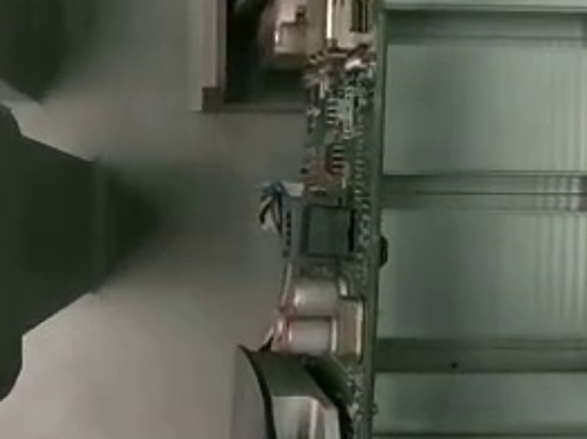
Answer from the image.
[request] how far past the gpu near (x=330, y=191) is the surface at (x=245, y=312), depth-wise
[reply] Depth difference is 5.6cm.
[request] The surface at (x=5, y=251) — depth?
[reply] 7.6cm, roughly.
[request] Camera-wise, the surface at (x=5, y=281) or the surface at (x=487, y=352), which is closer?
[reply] Closer: the surface at (x=5, y=281)
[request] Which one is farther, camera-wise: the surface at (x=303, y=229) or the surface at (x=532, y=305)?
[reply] My answer is the surface at (x=532, y=305).
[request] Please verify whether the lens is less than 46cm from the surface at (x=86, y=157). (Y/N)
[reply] Y.
